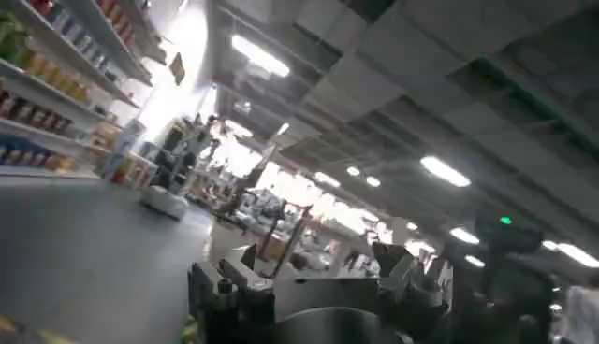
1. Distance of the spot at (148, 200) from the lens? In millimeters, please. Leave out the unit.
5010
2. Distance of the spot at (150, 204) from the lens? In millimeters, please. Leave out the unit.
5005
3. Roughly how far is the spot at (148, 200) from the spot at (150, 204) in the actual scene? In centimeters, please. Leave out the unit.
6.9
